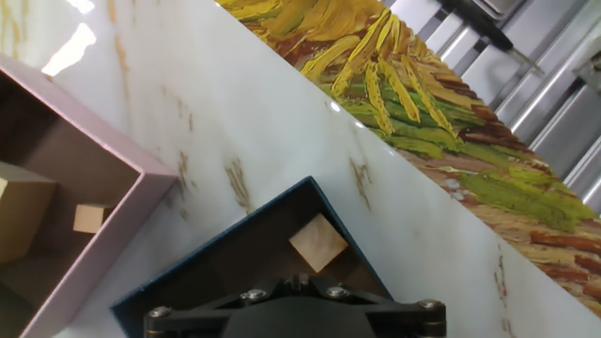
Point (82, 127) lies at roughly 26.1 centimetres from the camera.
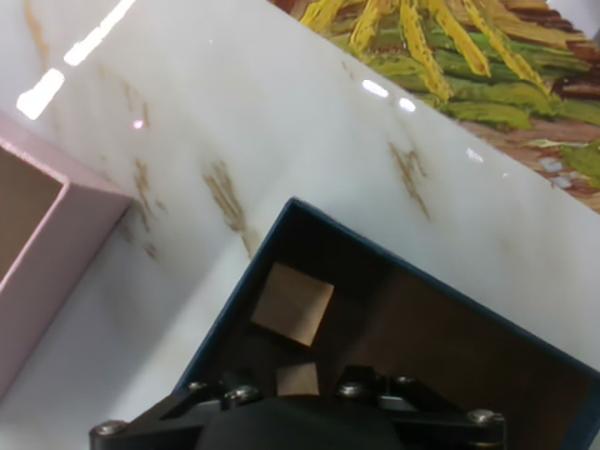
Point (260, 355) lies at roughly 28.9 centimetres from the camera.
